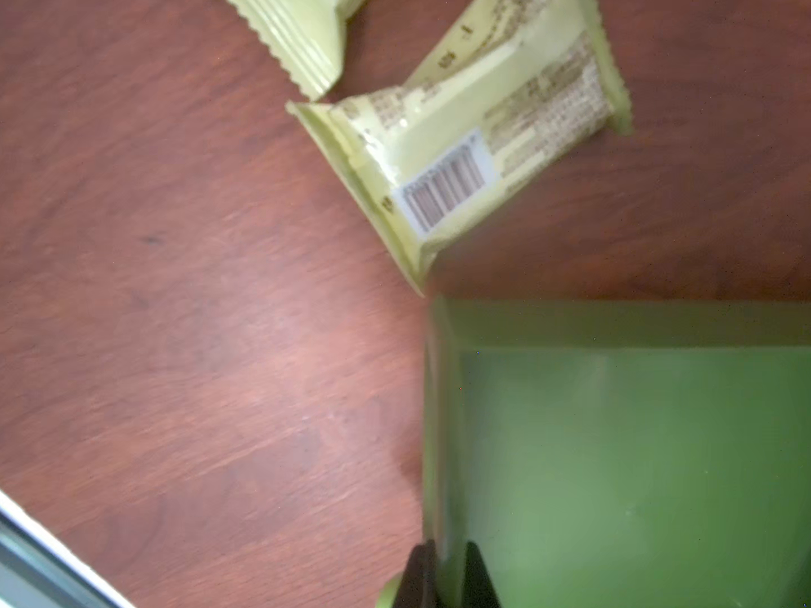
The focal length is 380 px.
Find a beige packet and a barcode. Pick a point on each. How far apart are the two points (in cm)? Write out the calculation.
Beige packet: pixel (434, 146), depth ≈ 9.8 cm
Barcode: pixel (453, 179), depth ≈ 10.5 cm
Gap in the image plane ≈ 0.7 cm
Depth gap = 10.5 − 9.8 = 0.7 cm
Total distance = √(gap in the image plane² + depth gap²) = √(0.7² + 0.7²) = 1.0 cm
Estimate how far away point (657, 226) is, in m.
0.136
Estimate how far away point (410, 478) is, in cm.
16.3
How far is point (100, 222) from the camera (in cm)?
11.3
